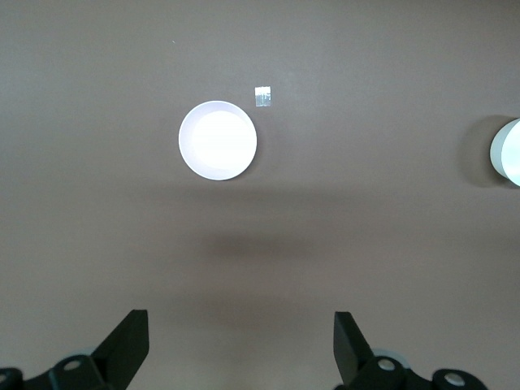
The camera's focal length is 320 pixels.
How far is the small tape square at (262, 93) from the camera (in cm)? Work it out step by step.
Real span ≈ 3.2 cm
Edge pixels: (262, 86), (262, 106)
Apparent span = 106 − 86 = 20 px
Distance = focal length × real span / apparent span = 320 × 3.2 / 20 = 51.2 cm
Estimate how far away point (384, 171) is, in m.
0.524
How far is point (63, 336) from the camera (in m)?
0.607
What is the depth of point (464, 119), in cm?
50.3
